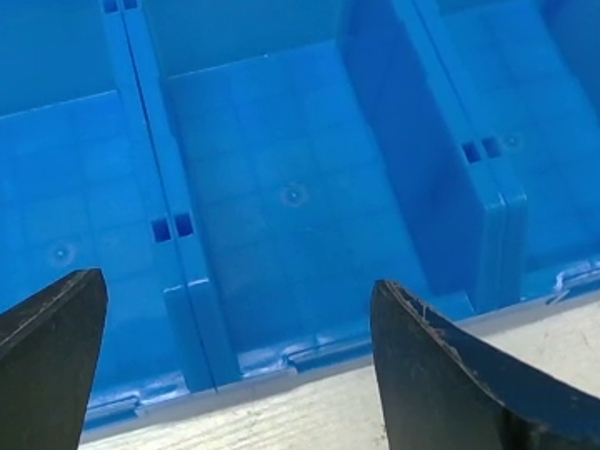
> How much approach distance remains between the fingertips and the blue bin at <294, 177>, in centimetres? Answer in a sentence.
Moving straight along its axis, the tool tip reaches the level of the blue bin at <294, 177> after 21.1 cm.
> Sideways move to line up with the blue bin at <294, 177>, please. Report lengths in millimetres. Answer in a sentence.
Lining my fingers up with the blue bin at <294, 177> takes a sideways move of 26 mm right.
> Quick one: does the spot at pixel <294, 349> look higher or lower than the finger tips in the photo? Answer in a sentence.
The spot at pixel <294, 349> is lower in the photo.
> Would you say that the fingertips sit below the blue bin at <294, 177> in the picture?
Yes.
